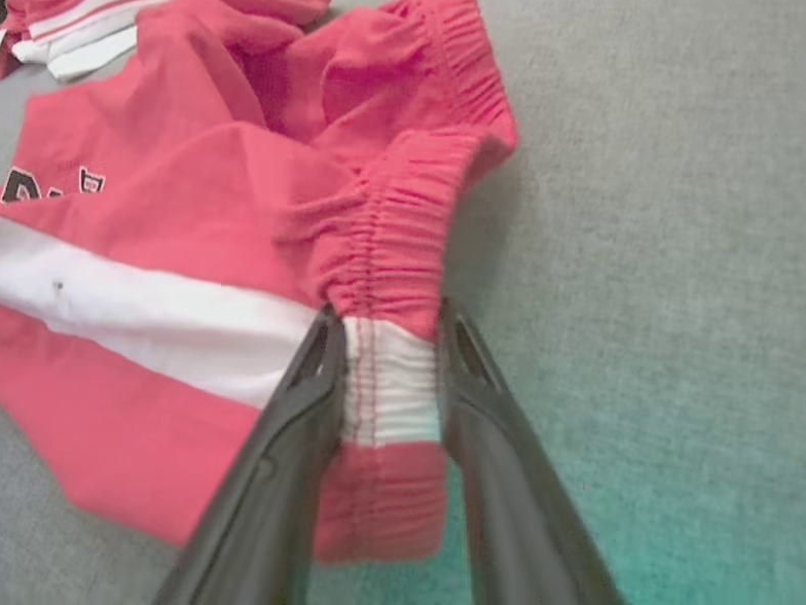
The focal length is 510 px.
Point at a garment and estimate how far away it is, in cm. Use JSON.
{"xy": [227, 194], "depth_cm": 13.7}
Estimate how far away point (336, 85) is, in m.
0.175
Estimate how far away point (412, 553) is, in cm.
9.4
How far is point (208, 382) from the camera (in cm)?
12.6
